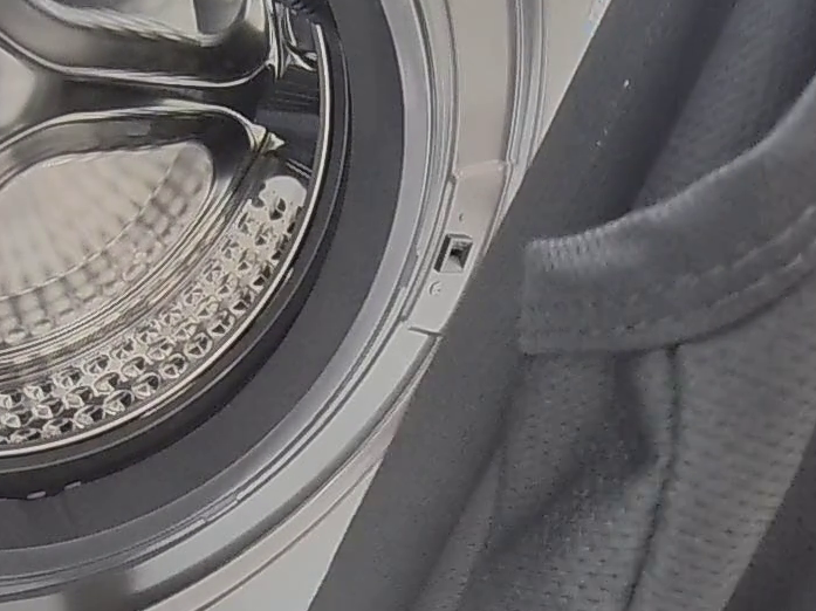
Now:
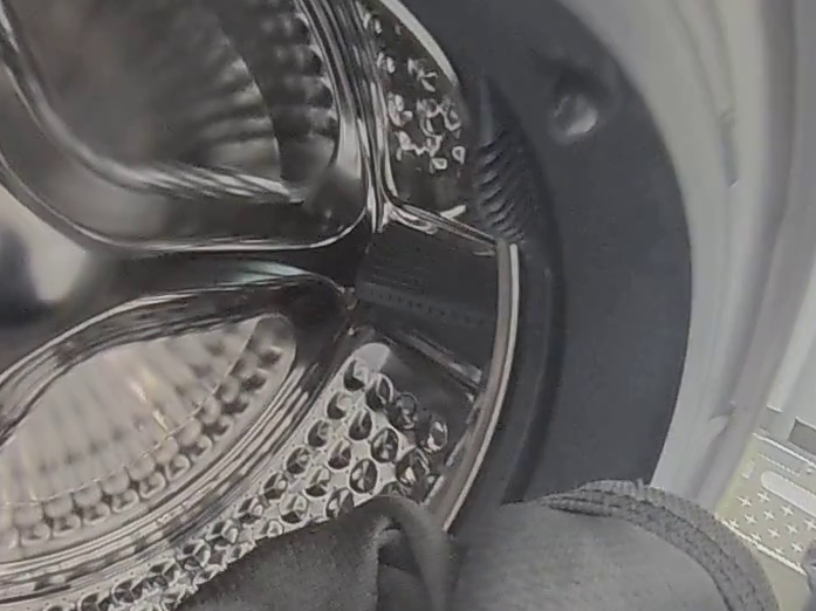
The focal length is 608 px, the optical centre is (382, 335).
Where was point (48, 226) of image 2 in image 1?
[6, 54]
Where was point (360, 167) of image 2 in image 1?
[263, 23]
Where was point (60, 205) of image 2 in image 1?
[15, 37]
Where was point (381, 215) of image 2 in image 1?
[282, 63]
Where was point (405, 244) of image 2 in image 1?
[297, 80]
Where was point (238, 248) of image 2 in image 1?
[161, 81]
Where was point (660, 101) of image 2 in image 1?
out of view
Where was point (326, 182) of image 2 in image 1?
[233, 32]
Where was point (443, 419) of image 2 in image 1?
[326, 222]
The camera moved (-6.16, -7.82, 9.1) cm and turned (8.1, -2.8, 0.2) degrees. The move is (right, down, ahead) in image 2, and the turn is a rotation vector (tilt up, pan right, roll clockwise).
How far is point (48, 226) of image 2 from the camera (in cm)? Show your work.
Same point in image 1: (6, 54)
Lens distortion: too large to triangulate
Depth by eye ≈ 29.2 cm
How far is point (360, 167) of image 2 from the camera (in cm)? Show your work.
Same point in image 1: (263, 23)
Lens distortion: too large to triangulate
Depth by eye ≈ 42.3 cm
